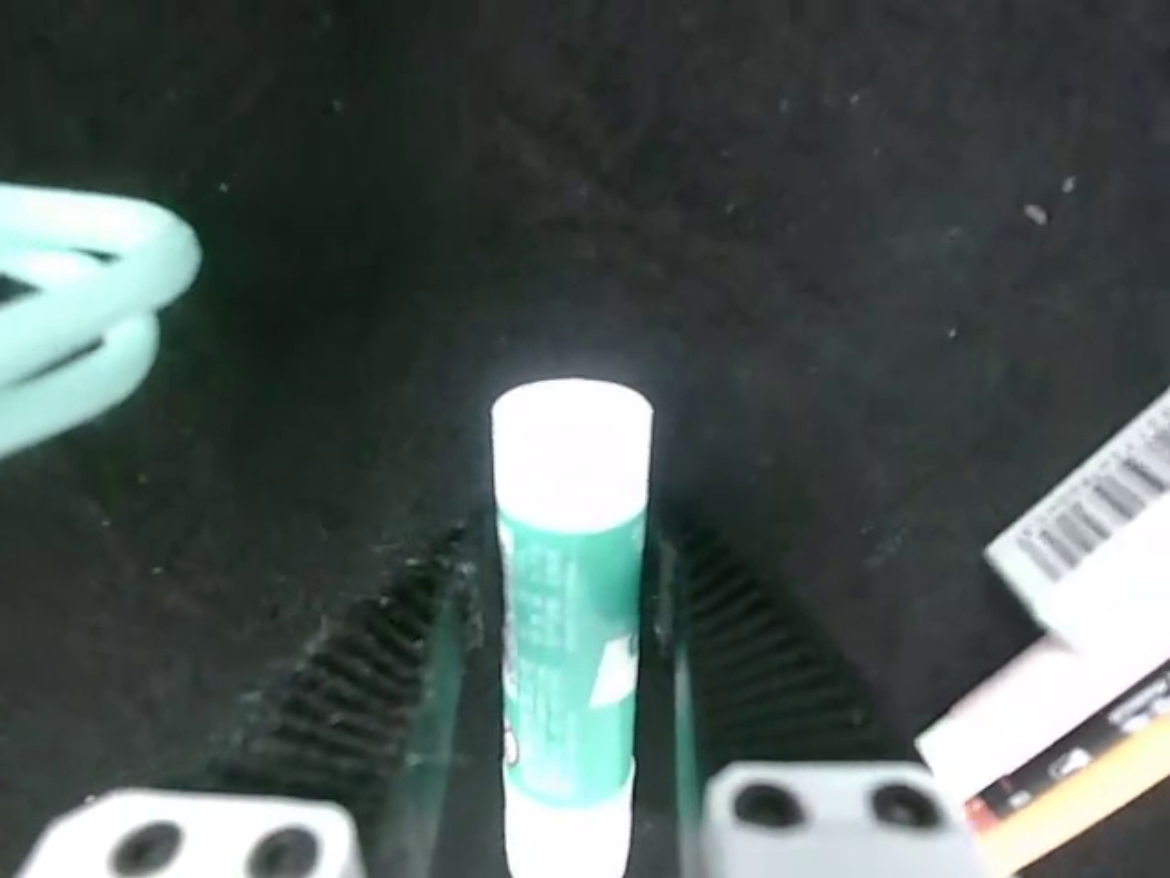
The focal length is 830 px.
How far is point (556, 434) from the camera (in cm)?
10.6
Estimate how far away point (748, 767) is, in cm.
8.2
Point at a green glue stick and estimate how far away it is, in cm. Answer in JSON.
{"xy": [571, 439], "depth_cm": 10.5}
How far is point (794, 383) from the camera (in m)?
0.115
